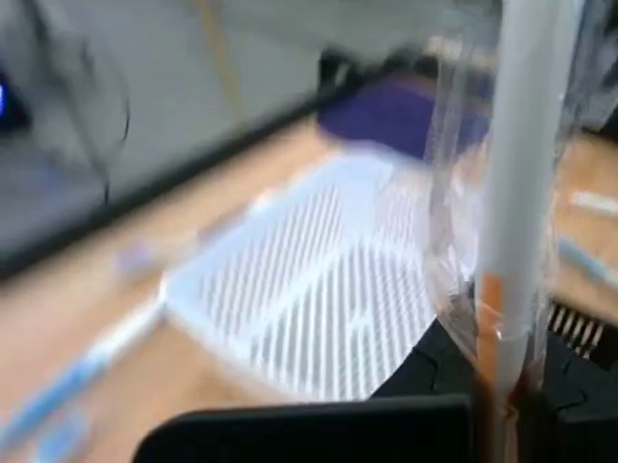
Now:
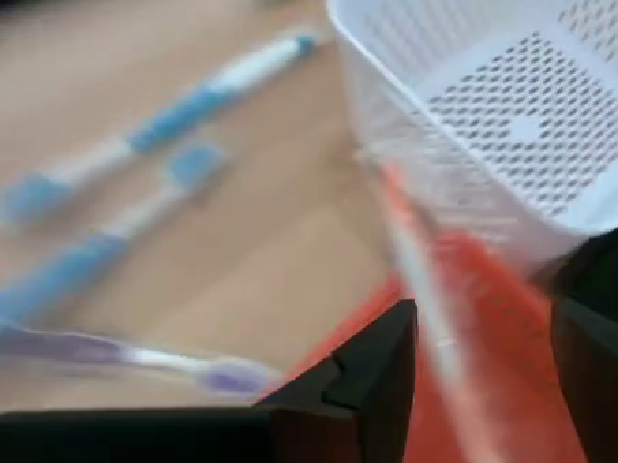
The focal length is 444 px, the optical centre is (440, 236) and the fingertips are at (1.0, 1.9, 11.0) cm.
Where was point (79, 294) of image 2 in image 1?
out of view
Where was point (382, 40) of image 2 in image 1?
[213, 301]
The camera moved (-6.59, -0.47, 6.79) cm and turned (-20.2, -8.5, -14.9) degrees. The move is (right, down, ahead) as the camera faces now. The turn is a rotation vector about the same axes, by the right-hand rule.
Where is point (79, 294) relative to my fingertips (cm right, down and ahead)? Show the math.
Match in image 1: out of view, so can't triangulate
Estimated depth ≈ 19.3 cm
Right of the camera ≈ -15.9 cm
Down from the camera ≈ 2.6 cm
From the fingertips = (right, down, depth) - fingertips = (-15.9, 2.6, 19.3) - (1.0, 1.9, 11.0) = (-16.9, 0.7, 8.3) cm
Between the fingers? no
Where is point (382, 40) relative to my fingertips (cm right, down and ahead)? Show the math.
Match in image 1: (213, 301)
Lens distortion: small
With the camera's turn undone = (213, 301) rotated by (20.2, 8.5, 14.9) degrees = (296, 94)
Shift in x = 296 - 382 = -86 px
Pixels from centre = 296 - 440 = -144 px
Depth = (focal length * move right - pixels from centre * move ahead) / shift = (444 * (-6.59) - (-144) * 6.79) / (-86) = (-2925.96 - (-977.76)) / (-86) = -1948.2 / (-86) = 22.7 cm
Right of the camera = (x - centre x) * depth / focal length = (382 - 440) * 22.7 / 444 = -3.0 cm
Down from the camera = (y - centre y) * depth / focal length = (40 - 236) * 22.7 / 444 = -10.0 cm
From the fingertips = (right, down, depth) - fingertips = (-3.0, -10.0, 22.7) - (1.0, 1.9, 11.0) = (-4.0, -11.9, 11.7) cm
Between the fingers? no
